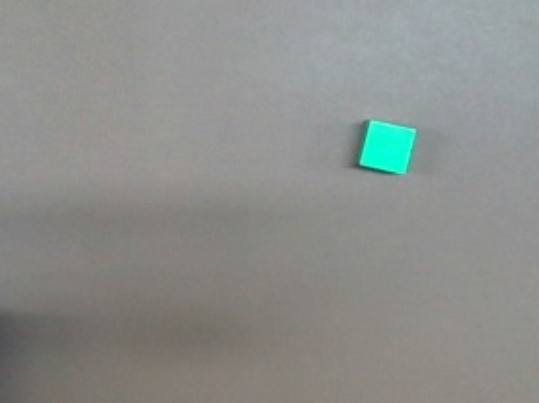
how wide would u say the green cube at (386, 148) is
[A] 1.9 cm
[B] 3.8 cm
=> [B]
